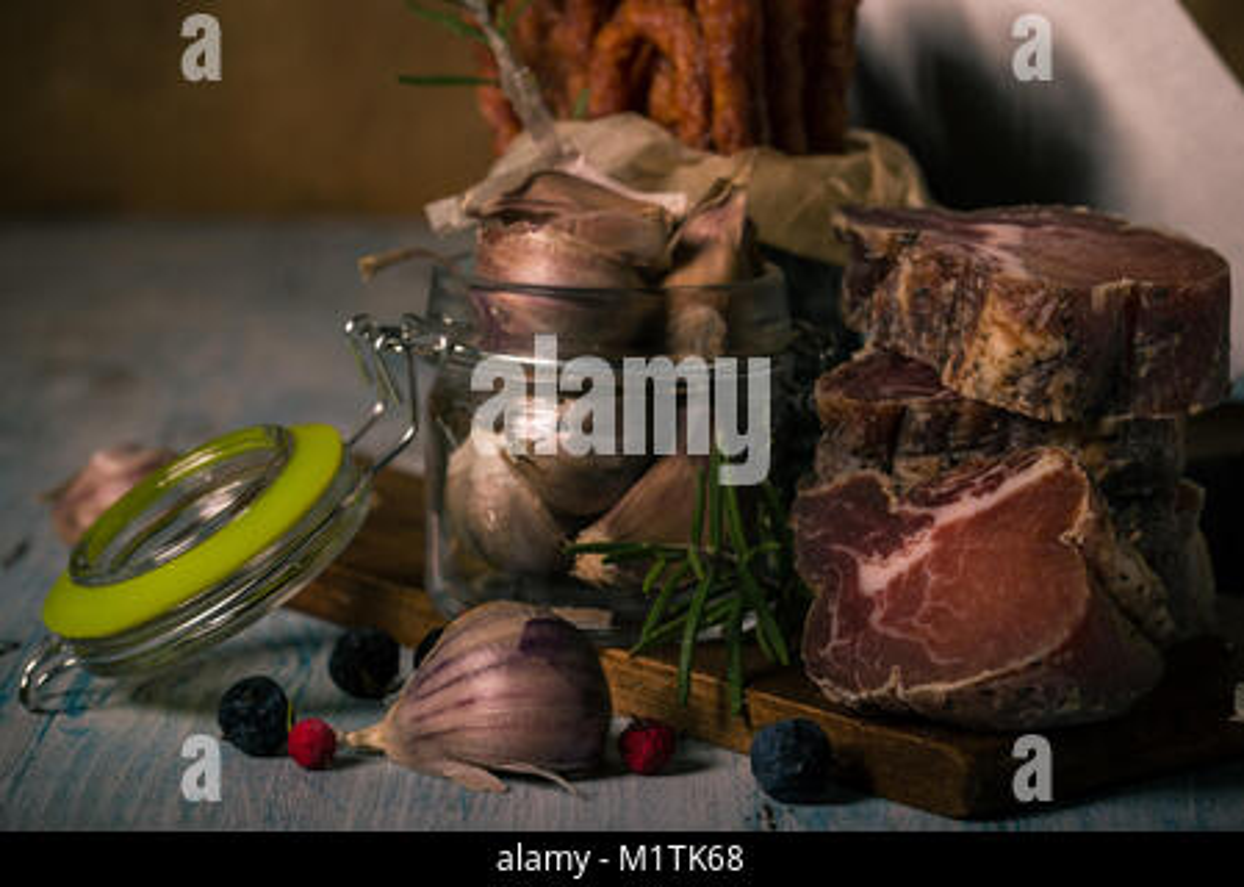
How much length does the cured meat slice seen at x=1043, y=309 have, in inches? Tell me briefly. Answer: It comes to about 3.5 inches.
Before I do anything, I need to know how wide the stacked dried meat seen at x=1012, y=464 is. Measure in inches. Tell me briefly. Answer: 3.4 inches
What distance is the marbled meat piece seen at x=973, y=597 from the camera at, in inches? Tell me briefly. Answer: That's 21.2 inches.
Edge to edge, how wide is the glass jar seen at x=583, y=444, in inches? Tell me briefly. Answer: About 3.3 inches across.
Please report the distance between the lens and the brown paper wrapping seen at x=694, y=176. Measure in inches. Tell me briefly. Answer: That's 26.0 inches.
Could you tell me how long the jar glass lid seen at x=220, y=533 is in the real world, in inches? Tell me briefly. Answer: I'd guess 5.0 inches.
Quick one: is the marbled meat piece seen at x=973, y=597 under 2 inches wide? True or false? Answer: False
